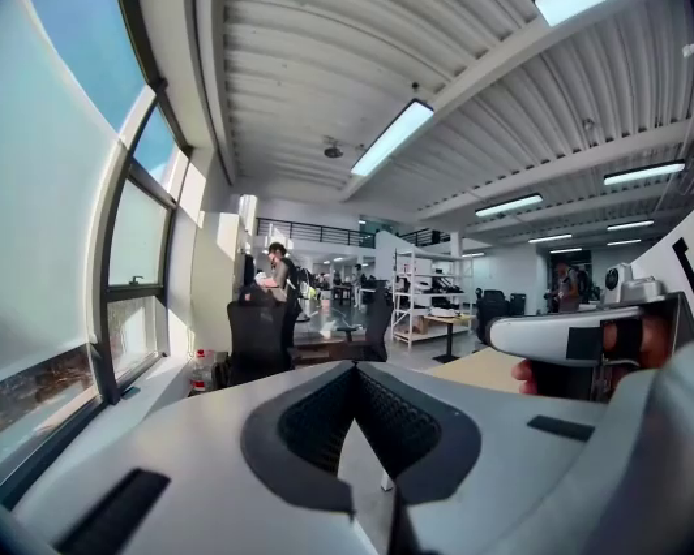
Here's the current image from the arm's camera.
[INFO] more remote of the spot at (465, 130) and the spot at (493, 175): spot at (493, 175)
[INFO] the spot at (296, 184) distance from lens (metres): 2.96
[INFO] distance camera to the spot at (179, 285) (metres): 1.53
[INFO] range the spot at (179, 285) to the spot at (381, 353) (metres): 2.03
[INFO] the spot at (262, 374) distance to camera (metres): 1.41
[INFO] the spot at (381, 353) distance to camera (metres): 1.83
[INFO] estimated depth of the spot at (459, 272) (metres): 4.16
